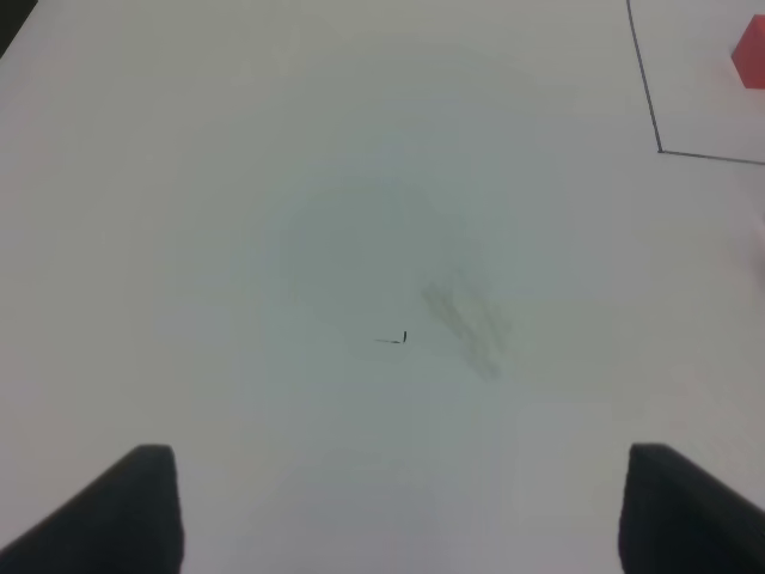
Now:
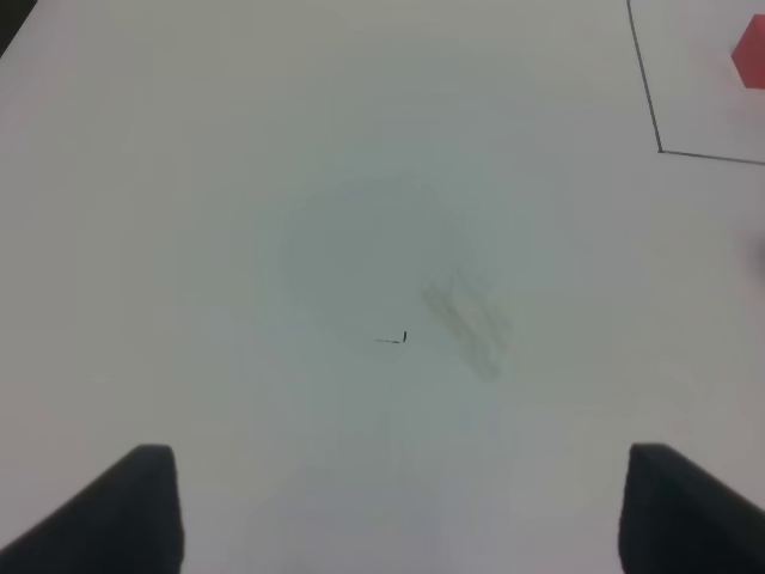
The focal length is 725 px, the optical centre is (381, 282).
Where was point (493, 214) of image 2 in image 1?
[492, 215]
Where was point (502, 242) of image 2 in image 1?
[502, 242]
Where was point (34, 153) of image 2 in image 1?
[33, 153]
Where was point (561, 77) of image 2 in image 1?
[561, 77]
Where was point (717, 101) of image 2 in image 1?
[717, 101]
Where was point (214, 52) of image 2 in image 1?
[214, 51]
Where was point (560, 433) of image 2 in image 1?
[559, 434]
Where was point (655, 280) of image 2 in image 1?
[654, 281]
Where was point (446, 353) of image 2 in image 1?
[446, 354]
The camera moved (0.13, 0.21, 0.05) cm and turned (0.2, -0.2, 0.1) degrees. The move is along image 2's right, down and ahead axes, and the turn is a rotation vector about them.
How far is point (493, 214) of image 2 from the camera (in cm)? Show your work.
In image 1: (492, 215)
Lens distortion: small
Without the rotation = (492, 215) rotated by (-0.2, 0.2, -0.1) degrees = (494, 217)
Shift in y = 217 − 214 = 3 px, too small to triangulate
Depth by eye ≈ 48.7 cm
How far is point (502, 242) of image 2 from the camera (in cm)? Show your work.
In image 1: (502, 242)
Lens distortion: small
Without the rotation = (502, 242) rotated by (-0.2, 0.2, -0.1) degrees = (505, 244)
Shift in x = 505 − 502 = 3 px, too small to triangulate
Depth by eye ≈ 47.1 cm
